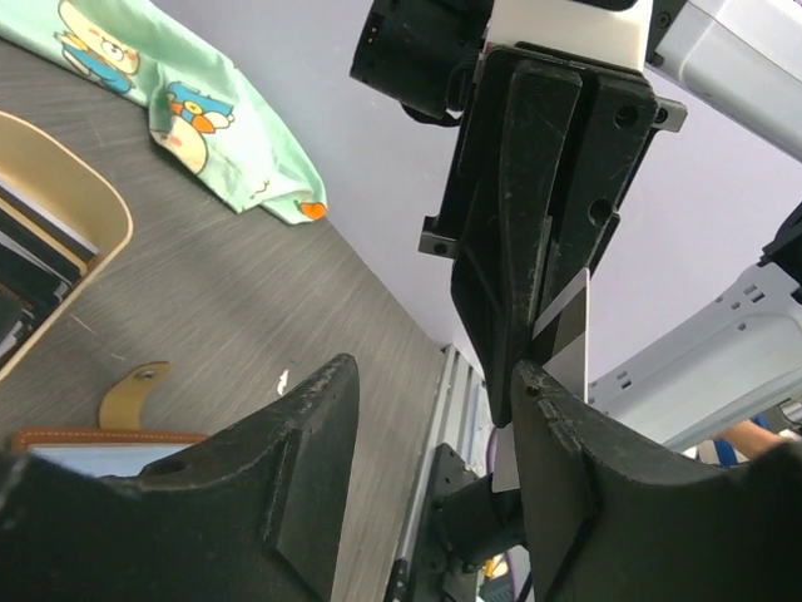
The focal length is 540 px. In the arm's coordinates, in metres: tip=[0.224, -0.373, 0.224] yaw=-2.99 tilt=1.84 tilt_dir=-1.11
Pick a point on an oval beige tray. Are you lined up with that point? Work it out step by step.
Oval beige tray: pixel (5, 141)
Where the gripper would land if it went straight down: below the picture
Error right in the picture ≈ -0.183 m
Error up in the picture ≈ 0.184 m
Picture right, in the arm's axes = (cos(yaw), sin(yaw)) = (cos(-2.99), sin(-2.99)) = (-0.989, -0.151)
Picture up, in the arm's axes = (-sin(yaw), cos(yaw)) = (0.151, -0.989)
Move = error right × picture right + error up × picture up = -0.183 × (-0.989, -0.151) + 0.184 × (0.151, -0.989) = (0.209, -0.154) m
Goal = tip + move = (0.224, -0.373) + (0.209, -0.154) = (0.433, -0.527) m
Distance to move = √(0.209² + (-0.154)²) = 0.260 m
Lined up (within 0.02 m)? 0.260 ≥ 0.02, so no
